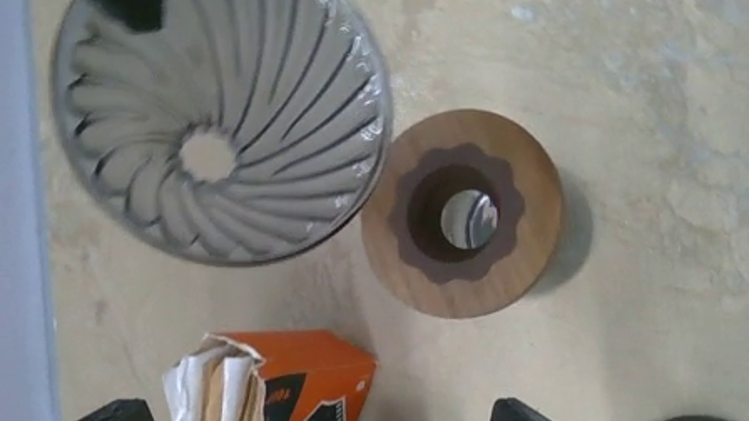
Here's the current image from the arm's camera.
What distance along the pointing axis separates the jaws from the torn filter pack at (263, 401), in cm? 13.1 cm
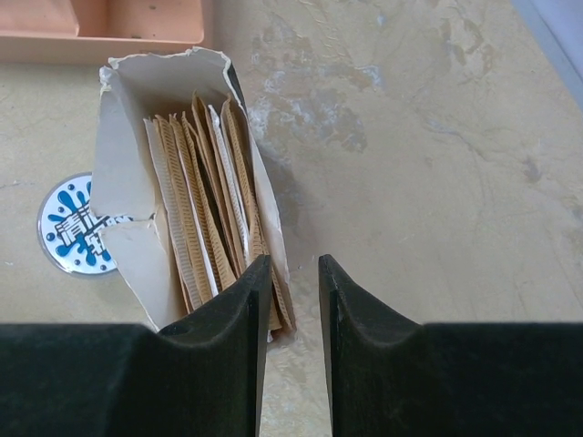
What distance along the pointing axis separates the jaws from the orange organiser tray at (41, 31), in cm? 17.9 cm
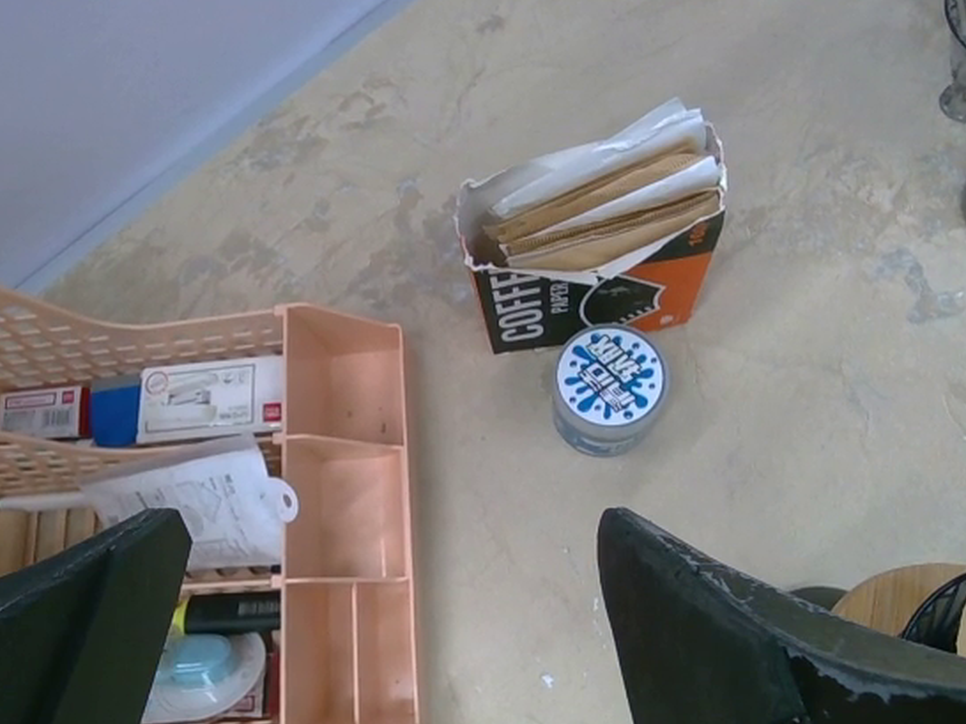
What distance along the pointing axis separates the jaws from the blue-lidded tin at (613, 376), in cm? 19.4 cm
